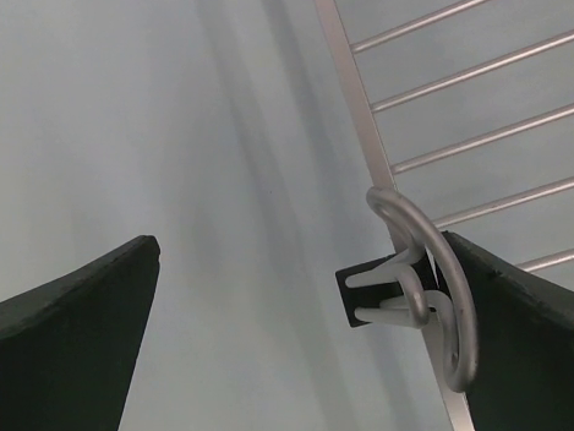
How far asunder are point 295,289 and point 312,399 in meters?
0.052

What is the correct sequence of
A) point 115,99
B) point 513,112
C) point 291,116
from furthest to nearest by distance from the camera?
1. point 115,99
2. point 291,116
3. point 513,112

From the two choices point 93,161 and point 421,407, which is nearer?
point 421,407

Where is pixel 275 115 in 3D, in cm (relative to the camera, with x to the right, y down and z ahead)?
(-0.5, -4.7, 22.2)

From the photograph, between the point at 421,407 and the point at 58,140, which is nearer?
the point at 421,407

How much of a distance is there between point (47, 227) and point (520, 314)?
0.801 feet

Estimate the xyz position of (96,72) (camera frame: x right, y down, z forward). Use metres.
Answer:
(-0.099, -0.074, 0.247)

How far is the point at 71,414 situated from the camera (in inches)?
4.08

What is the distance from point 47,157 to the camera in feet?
0.843

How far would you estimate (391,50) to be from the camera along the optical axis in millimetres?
207

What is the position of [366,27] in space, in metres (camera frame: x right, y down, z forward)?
(0.036, -0.084, 0.209)

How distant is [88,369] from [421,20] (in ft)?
0.603

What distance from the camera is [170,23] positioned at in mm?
234

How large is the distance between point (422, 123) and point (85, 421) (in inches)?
6.54

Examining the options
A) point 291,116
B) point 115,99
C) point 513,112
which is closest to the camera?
point 513,112

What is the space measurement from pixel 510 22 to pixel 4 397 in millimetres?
212

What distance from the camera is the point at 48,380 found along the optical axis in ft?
0.313

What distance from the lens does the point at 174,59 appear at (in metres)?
0.234

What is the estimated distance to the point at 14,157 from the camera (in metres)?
0.263

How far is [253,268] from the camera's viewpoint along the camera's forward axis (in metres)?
0.230

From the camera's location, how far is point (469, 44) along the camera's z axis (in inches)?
7.82
